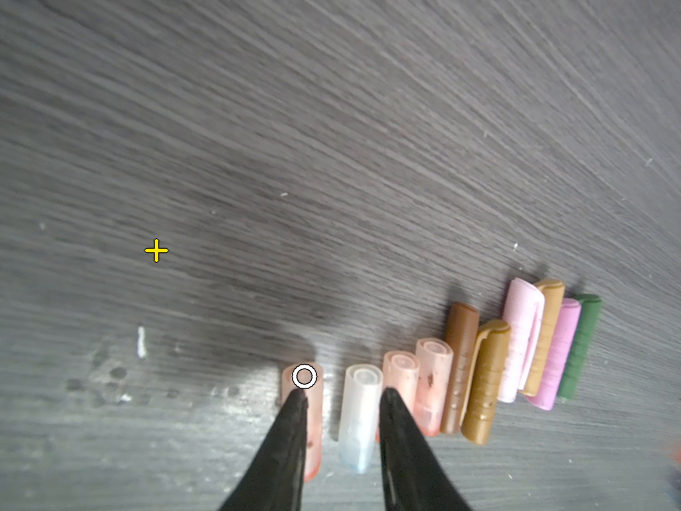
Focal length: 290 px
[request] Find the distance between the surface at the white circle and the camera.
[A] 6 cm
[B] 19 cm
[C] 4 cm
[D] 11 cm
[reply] D
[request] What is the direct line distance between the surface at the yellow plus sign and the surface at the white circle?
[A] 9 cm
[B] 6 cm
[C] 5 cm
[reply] B
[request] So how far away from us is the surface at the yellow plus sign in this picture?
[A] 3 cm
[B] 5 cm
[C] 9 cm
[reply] C
